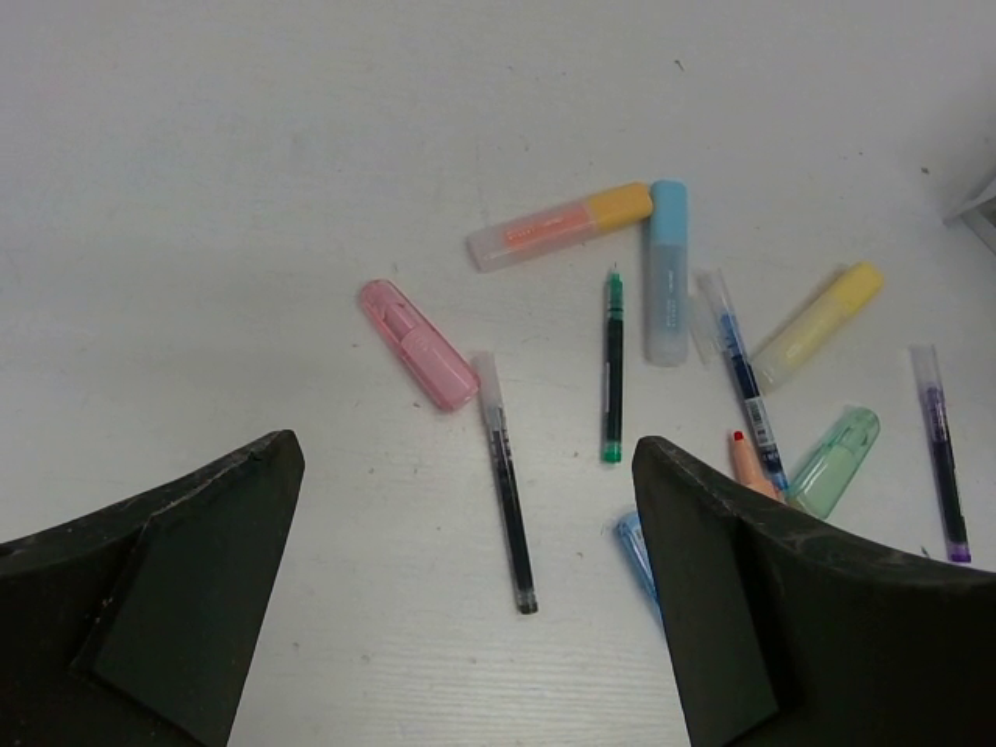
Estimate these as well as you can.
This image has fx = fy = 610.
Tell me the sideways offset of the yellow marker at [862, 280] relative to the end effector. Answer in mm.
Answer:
252 mm to the right
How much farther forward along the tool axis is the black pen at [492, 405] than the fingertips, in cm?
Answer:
about 12.3 cm
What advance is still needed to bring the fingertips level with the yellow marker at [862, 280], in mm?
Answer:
about 224 mm
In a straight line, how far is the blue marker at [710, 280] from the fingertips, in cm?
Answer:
about 29.8 cm
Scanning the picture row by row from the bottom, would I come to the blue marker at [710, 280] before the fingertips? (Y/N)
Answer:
N
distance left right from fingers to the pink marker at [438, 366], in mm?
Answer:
22 mm to the left
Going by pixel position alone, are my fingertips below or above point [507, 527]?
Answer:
above
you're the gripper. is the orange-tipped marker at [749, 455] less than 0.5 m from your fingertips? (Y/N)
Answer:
Y
